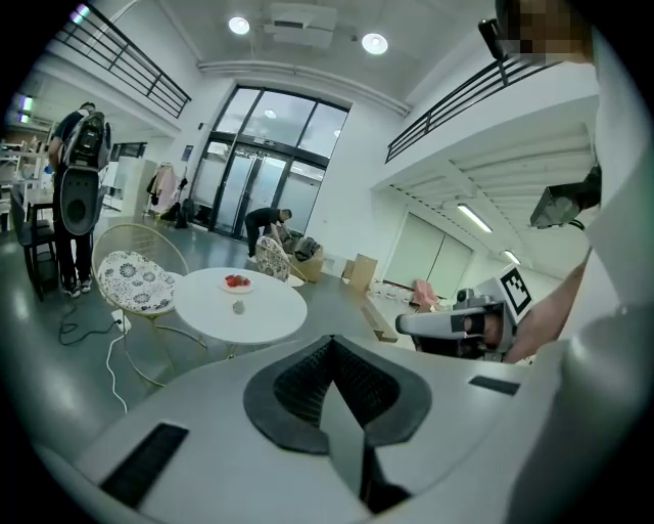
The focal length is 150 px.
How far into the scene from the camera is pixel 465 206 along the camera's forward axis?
208.5cm

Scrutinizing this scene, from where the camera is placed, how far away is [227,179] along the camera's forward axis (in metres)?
3.437

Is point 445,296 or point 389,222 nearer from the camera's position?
point 389,222

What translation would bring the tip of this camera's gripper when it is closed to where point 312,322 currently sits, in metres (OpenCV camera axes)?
(-0.204, 0.664, 1.575)

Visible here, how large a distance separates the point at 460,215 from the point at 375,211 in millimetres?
2377

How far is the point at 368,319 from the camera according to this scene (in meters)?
2.320

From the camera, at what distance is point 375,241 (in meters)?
3.900

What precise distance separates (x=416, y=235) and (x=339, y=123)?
379.6 centimetres

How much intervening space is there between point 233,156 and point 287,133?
1.574 meters

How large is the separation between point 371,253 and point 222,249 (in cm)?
355.4

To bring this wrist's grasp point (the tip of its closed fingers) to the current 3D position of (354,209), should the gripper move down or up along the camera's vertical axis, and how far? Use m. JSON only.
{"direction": "up", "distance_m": 1.306}

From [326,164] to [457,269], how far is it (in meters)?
5.457

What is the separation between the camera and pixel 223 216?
3645 millimetres

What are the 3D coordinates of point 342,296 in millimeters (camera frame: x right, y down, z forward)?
(254, 682, 2855)

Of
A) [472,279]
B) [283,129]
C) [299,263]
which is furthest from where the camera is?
[472,279]

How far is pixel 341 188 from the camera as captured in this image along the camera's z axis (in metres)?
3.542

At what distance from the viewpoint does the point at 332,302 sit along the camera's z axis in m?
2.447

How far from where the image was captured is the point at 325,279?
11.120ft

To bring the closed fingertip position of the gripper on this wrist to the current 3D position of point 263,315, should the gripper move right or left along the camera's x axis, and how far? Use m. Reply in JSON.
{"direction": "left", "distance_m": 0.222}

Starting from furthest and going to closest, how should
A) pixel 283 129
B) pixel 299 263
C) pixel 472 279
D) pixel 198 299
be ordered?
1. pixel 472 279
2. pixel 283 129
3. pixel 299 263
4. pixel 198 299

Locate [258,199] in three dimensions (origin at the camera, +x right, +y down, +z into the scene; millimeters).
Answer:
(-1867, -1601, 3681)

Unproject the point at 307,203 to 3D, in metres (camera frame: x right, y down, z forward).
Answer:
(-0.572, -1.465, 3.806)

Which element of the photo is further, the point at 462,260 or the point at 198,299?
the point at 462,260

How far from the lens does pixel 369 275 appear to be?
3.899 m

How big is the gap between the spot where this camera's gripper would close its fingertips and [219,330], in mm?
385

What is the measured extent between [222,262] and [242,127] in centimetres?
371.6

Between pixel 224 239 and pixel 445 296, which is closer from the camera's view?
pixel 224 239
